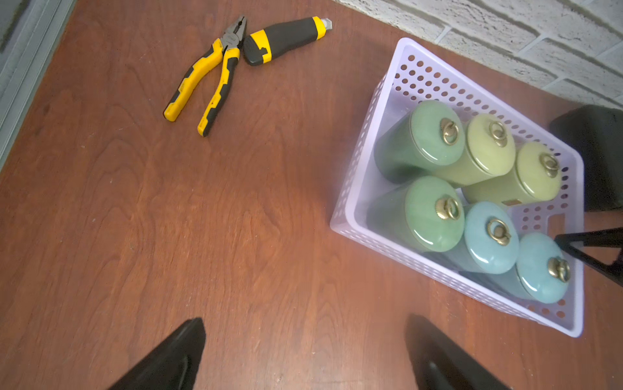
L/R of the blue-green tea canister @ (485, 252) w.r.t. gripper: Right
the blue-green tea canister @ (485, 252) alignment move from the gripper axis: 19.8 centimetres to the right and 7.1 centimetres down
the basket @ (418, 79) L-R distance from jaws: 16.7 centimetres to the right
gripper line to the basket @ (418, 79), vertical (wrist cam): 9.0 centimetres up
